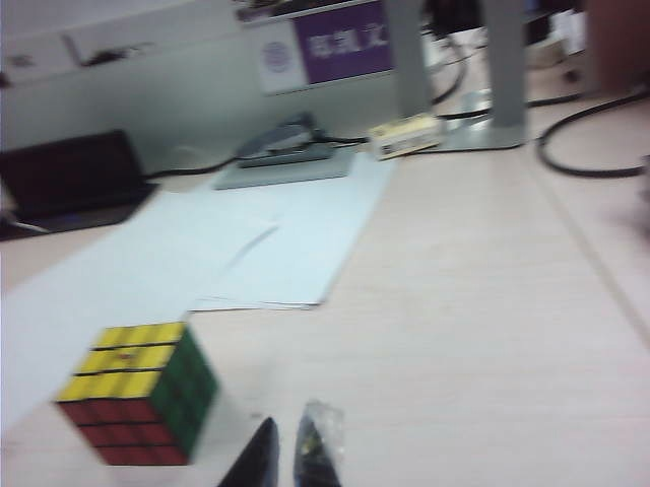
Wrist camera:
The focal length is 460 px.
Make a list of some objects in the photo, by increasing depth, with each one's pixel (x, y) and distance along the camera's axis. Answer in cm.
- rubik's cube: [142, 395], 23.5 cm
- white paper sheet: [297, 266], 40.6 cm
- white paper sheet: [152, 266], 46.5 cm
- white power strip: [398, 137], 54.2 cm
- gray metal monitor stand: [505, 127], 55.2 cm
- purple name card: [343, 43], 56.6 cm
- black cable: [562, 99], 58.8 cm
- gray stapler: [295, 139], 60.0 cm
- black laptop: [72, 184], 67.1 cm
- white paper sheet: [570, 25], 74.3 cm
- black cable: [455, 47], 79.6 cm

